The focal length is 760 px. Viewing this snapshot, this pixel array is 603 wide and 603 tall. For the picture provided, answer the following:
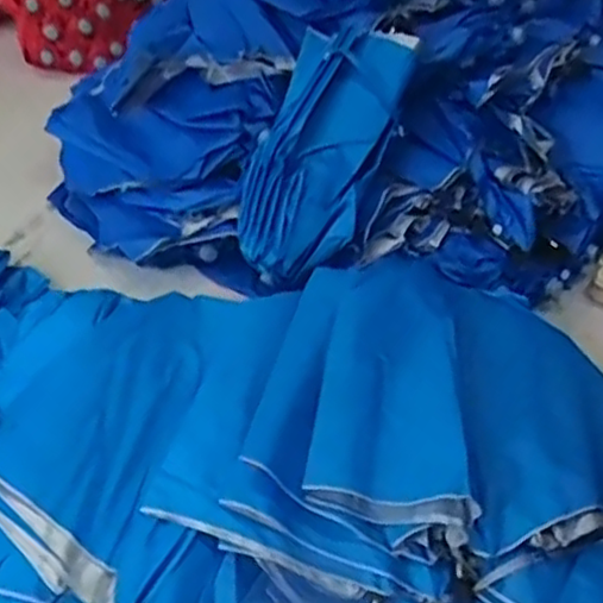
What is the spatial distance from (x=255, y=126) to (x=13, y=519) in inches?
19.60

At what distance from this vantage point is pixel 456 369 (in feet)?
2.002

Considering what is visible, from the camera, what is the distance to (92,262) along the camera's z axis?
0.884 meters

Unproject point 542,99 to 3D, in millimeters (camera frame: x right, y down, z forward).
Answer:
(273, -228, 874)

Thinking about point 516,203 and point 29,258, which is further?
point 29,258

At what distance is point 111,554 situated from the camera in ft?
1.611

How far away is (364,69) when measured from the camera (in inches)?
32.04

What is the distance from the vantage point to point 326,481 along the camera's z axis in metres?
0.529

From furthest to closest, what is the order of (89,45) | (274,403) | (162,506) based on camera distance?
(89,45) > (274,403) > (162,506)

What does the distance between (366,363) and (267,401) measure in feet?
0.296

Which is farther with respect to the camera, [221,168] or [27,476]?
[221,168]

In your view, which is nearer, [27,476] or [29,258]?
[27,476]

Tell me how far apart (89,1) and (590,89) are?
777mm

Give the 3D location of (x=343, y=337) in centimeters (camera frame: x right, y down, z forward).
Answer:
(3.5, 3.0, 62.9)

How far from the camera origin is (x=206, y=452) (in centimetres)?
54.4

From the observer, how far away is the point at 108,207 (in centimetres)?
87.1

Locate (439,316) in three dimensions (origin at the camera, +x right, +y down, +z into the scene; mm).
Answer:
(118, 13, 648)

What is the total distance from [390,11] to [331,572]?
673 millimetres

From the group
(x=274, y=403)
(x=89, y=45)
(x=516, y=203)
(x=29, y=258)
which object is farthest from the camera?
(x=89, y=45)

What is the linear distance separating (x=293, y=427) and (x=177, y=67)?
0.540 meters

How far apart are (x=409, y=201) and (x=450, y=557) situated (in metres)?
0.398

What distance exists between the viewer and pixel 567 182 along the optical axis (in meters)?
0.815

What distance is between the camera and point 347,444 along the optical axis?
0.559m
